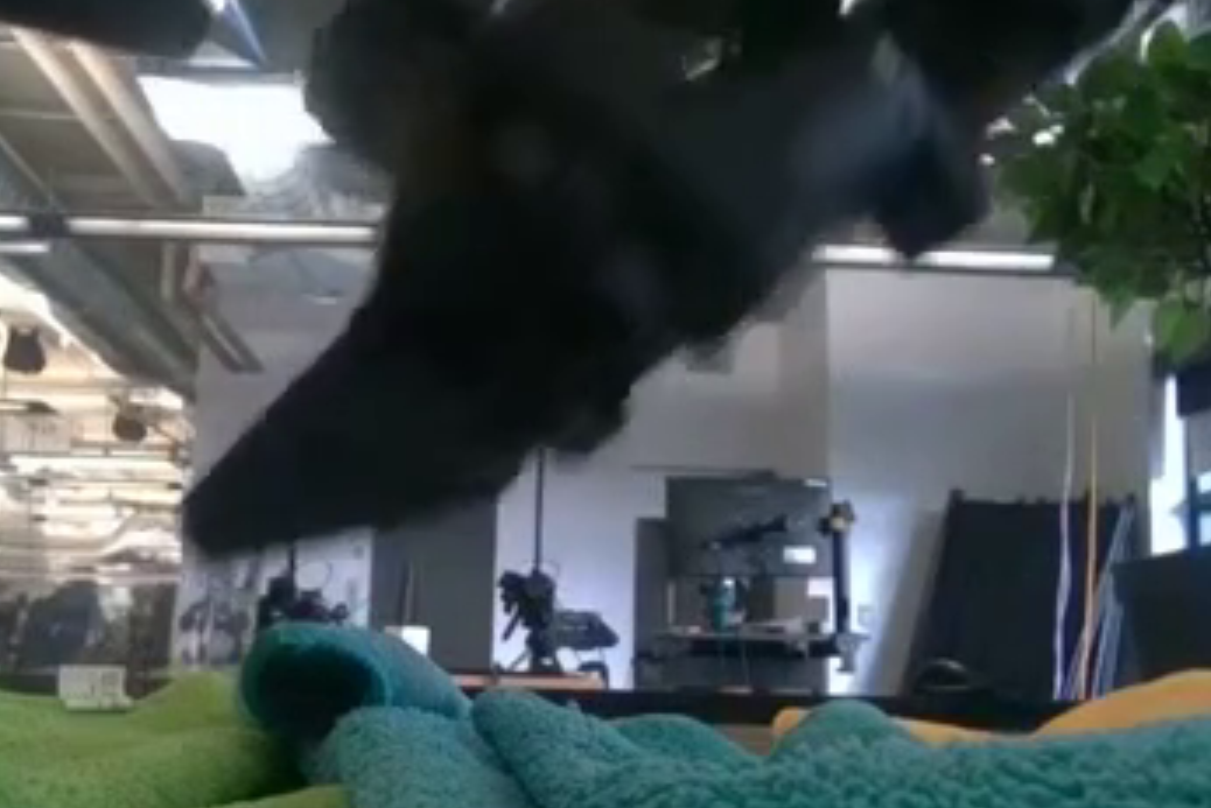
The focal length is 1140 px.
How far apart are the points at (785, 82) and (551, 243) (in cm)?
9.3
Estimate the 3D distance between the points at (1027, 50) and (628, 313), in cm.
14.7
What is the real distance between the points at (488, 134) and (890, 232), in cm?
12.8
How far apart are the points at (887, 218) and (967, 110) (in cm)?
3.9
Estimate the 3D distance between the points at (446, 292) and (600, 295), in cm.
3.1
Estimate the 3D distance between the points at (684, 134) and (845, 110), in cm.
11.0
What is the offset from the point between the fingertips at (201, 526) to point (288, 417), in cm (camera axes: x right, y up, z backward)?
2.2, 2.1, 1.7
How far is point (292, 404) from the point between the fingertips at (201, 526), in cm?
3.7
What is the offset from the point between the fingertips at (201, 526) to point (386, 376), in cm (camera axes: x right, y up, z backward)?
4.1, 3.0, 1.3
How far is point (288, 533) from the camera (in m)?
0.262
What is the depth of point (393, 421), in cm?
22.8
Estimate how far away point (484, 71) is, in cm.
18.8
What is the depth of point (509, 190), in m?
0.232
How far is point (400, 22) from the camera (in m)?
0.247
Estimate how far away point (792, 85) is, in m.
0.268
